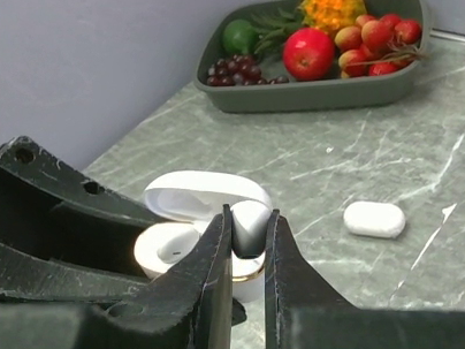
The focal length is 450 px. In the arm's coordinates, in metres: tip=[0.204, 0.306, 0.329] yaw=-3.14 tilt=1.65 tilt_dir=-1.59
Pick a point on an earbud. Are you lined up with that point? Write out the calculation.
Earbud: at (250, 213)
Going straight down, the gripper lands at: (251, 226)
Error right in the image ≈ 0.003 m
Error up in the image ≈ -0.003 m
Image right, in the arm's axes = (cos(yaw), sin(yaw)) = (cos(-3.14), sin(-3.14)) = (-1.000, -0.002)
Image up, in the arm's axes = (-sin(yaw), cos(yaw)) = (0.002, -1.000)
Move = error right × image right + error up × image up = 0.003 × (-1.000, -0.002) + (-0.003) × (0.002, -1.000) = (-0.003, 0.003) m
Target = tip + move = (0.204, 0.306) + (-0.003, 0.003) = (0.201, 0.309) m
Distance to move = √((-0.003)² + 0.003²) = 0.004 m
Lined up (within 0.02 m)? 0.004 < 0.02, so yes
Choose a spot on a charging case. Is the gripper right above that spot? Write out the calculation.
Charging case: at (188, 198)
Going straight down, the gripper lands at: (251, 226)
Error right in the image ≈ -0.030 m
Error up in the image ≈ 0.026 m
Image right, in the arm's axes = (cos(yaw), sin(yaw)) = (cos(-3.14), sin(-3.14)) = (-1.000, -0.002)
Image up, in the arm's axes = (-sin(yaw), cos(yaw)) = (0.002, -1.000)
Move = error right × image right + error up × image up = -0.030 × (-1.000, -0.002) + 0.026 × (0.002, -1.000) = (0.030, -0.026) m
Target = tip + move = (0.204, 0.306) + (0.030, -0.026) = (0.234, 0.280) m
Distance to move = √(0.030² + (-0.026)²) = 0.040 m
Lined up (within 0.02 m)? 0.040 ≥ 0.02, so no
